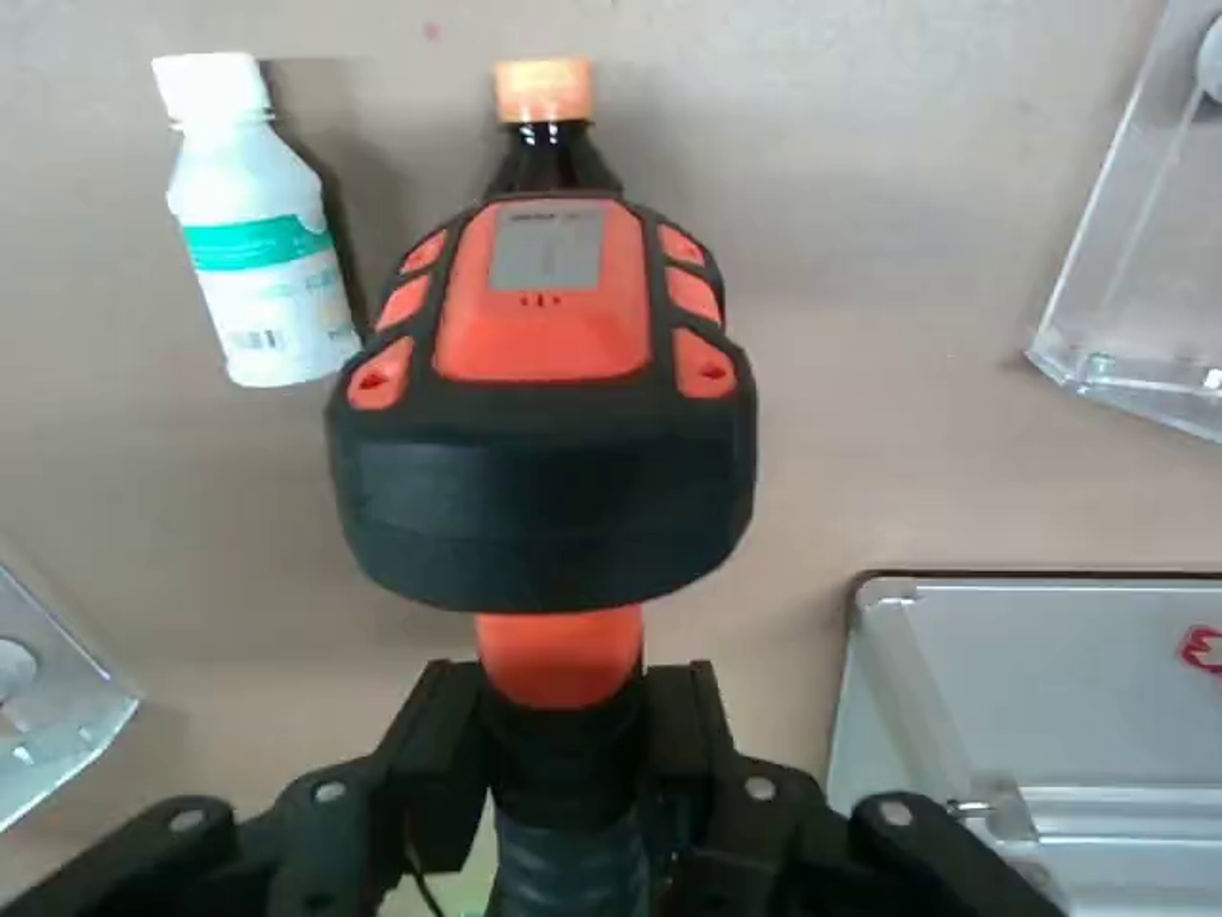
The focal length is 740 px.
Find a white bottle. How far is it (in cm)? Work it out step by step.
Location: (243, 195)
Edge pixels: (184, 231), (320, 198)
Size in pixels = √((320 − 184)² + (231 − 198)²) = 140 px
Actual size ≈ 4.2 cm
Distance = focal length × actual size / size in pixels = 740 × 4.2 / 140 = 22.2 cm
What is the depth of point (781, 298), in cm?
26.8
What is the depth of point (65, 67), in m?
0.241
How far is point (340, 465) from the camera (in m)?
0.089
